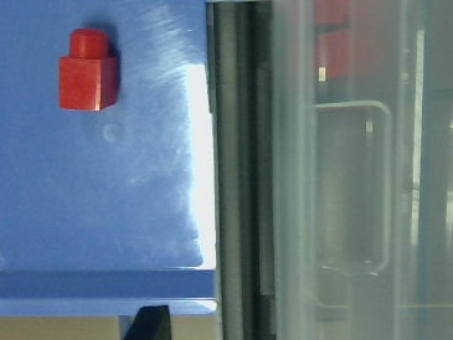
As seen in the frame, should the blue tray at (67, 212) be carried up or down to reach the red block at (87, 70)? up
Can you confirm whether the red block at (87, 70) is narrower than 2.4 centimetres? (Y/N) N
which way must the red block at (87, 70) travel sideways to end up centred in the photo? right
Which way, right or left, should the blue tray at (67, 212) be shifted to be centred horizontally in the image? right
